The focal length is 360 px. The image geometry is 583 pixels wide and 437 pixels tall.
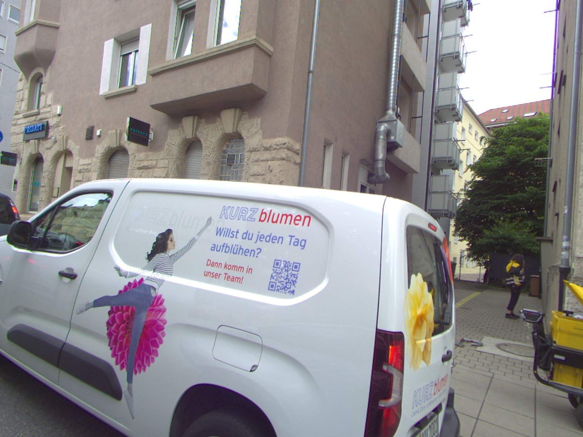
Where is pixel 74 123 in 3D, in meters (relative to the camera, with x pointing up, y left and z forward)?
(3.23, 7.63, 13.19)

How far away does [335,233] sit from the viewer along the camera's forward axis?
1.51 meters

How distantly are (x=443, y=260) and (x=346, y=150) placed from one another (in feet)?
26.5

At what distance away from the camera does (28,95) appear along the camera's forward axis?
15657mm

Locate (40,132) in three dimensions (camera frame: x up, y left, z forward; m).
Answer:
(3.19, 9.62, 14.45)

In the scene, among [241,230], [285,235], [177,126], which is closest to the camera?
[285,235]

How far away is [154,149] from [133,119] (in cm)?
90

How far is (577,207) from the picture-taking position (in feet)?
16.6

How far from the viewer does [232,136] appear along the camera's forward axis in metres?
8.94

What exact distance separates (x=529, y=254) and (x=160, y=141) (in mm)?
17569

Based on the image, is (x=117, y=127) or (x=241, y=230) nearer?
(x=241, y=230)

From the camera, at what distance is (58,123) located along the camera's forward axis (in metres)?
13.8

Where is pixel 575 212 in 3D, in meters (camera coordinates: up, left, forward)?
(0.09, -4.31, 5.26)

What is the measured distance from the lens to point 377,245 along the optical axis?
136cm

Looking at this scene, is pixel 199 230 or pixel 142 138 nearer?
pixel 199 230

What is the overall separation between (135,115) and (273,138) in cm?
550

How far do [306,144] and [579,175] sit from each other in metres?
5.00

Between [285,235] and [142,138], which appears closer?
[285,235]

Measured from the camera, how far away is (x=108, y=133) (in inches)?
459

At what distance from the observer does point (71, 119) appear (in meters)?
13.4

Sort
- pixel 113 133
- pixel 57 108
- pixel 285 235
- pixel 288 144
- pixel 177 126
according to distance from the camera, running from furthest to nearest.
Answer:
pixel 57 108 > pixel 113 133 > pixel 177 126 > pixel 288 144 > pixel 285 235

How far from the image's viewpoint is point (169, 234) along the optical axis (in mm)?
2245

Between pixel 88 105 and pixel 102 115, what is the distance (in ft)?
3.41
